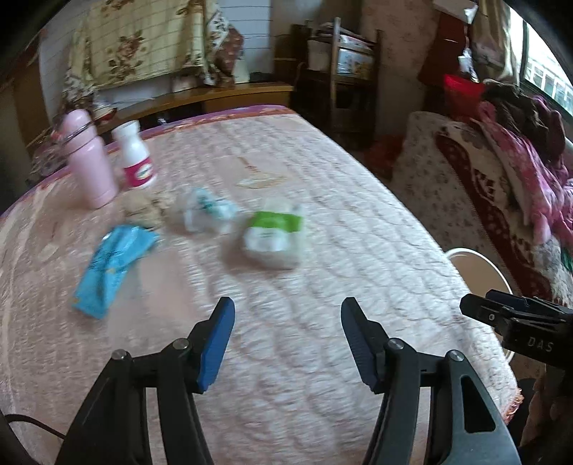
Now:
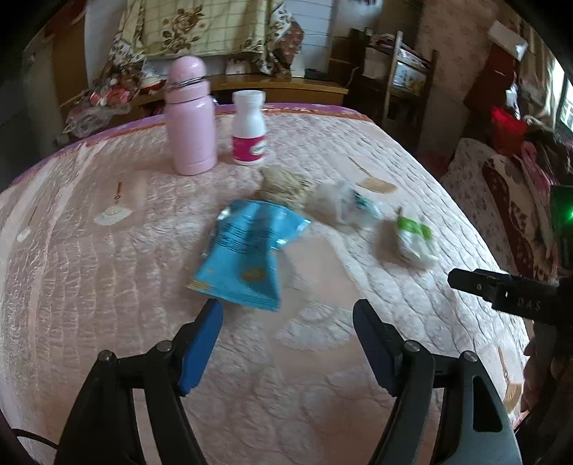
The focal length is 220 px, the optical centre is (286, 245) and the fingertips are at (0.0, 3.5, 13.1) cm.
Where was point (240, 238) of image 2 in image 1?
[104, 260]
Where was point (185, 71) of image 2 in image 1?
[71, 124]
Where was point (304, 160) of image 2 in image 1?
[191, 172]
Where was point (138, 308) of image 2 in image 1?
[54, 322]
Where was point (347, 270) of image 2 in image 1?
[184, 280]
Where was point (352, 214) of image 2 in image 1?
[204, 220]
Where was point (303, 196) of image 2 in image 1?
[156, 213]
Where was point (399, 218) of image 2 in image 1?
[259, 213]
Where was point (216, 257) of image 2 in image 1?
[85, 279]
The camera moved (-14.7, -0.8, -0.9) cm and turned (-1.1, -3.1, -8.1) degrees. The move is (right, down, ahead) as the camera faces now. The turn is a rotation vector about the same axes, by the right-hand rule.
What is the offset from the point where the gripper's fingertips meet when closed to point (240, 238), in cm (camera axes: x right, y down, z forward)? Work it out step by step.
Same point in image 1: (104, 260)
Lens distortion: too large to triangulate
Depth by eye ≈ 19.5 cm
Right of the camera = (x − centre x) × depth / focal length = (240 − 286) × 19.5 / 220 = -4.1 cm
Down from the camera = (y − centre y) × depth / focal length = (238 − 245) × 19.5 / 220 = -0.6 cm
Offset = (right, down, depth) − fingertips = (-4.1, -0.6, 19.5) − (0.0, 3.5, 13.1) = (-4.1, -4.1, 6.4) cm
If I closed now, would that point be between the fingertips? no
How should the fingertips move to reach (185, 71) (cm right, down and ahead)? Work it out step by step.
Same point in image 1: (71, 124)
Lens distortion: too large to triangulate
Depth by eye ≈ 17.3 cm
Right of the camera ≈ -11.6 cm
Down from the camera ≈ -20.1 cm
Offset = (right, down, depth) − fingertips = (-11.6, -20.1, 17.3) − (0.0, 3.5, 13.1) = (-11.6, -23.6, 4.2) cm
If I closed now, would that point be between the fingertips? no
